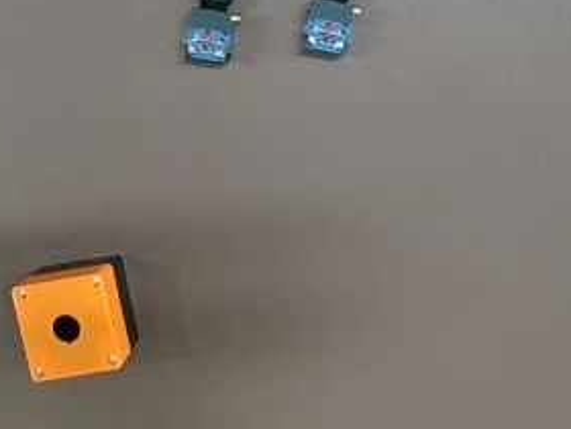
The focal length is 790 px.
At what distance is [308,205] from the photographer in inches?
25.75

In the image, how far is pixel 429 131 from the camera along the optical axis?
63.7 cm

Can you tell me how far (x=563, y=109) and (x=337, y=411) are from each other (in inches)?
12.54

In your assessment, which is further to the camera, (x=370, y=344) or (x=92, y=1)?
(x=370, y=344)

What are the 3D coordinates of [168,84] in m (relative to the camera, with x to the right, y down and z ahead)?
(-0.094, -0.105, 0.642)

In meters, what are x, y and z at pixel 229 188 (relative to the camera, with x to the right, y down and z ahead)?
(-0.046, -0.021, 0.655)

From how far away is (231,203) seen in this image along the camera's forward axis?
65.7 cm

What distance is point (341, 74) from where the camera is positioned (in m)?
0.63

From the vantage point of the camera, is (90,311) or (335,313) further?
(335,313)

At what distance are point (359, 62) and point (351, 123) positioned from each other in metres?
0.05

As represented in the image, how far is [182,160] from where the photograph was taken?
0.65 m

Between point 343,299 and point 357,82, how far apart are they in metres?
0.18

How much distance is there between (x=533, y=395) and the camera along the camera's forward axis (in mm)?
675

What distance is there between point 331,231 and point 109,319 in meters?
0.19

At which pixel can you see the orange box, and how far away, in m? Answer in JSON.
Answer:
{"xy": [72, 323], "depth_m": 0.629}

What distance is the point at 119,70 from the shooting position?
64.2 centimetres

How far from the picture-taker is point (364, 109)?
636 millimetres
